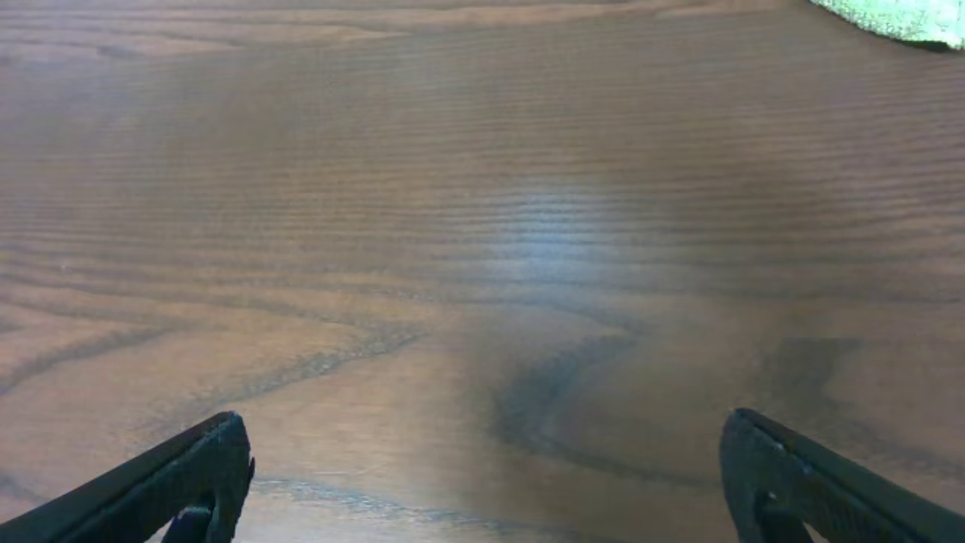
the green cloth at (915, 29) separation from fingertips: 27.8 cm
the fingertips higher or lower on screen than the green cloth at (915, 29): lower
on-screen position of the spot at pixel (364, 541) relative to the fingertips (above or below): below
